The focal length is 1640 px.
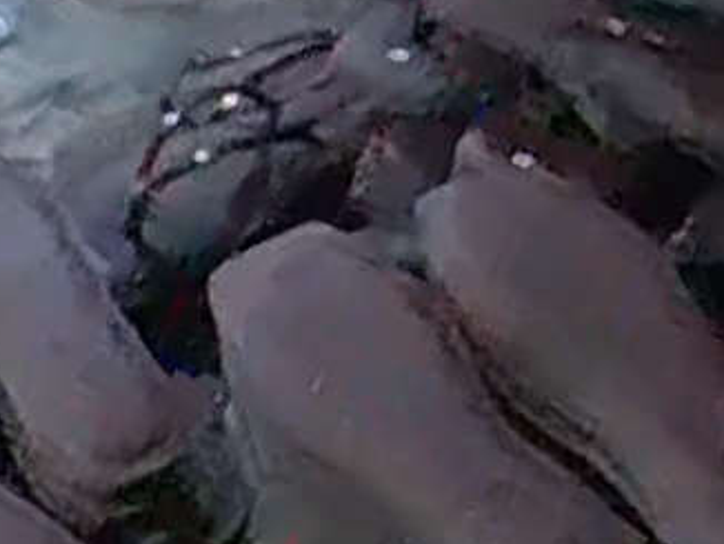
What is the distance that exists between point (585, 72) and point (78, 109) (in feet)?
1.072

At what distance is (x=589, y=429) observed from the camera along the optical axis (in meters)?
0.746

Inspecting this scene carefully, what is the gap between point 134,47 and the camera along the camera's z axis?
1.077 meters

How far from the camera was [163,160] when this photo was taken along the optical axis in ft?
3.100

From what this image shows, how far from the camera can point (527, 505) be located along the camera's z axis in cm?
73.3

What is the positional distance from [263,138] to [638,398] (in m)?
0.295

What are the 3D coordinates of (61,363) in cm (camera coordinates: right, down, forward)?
(-13.8, 4.1, 76.5)

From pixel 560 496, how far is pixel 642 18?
0.285 meters

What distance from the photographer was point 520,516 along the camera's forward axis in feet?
2.412

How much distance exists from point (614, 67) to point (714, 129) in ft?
0.218

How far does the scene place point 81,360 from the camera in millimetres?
764

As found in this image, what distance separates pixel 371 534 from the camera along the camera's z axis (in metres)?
0.734

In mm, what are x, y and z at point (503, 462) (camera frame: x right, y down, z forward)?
(63, 85, 741)

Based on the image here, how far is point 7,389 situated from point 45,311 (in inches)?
1.69

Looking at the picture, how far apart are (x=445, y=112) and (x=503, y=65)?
43 millimetres

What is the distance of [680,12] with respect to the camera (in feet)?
2.877

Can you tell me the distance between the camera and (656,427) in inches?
29.33

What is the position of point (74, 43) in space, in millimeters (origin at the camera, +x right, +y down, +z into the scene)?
(-188, -150, 1071)
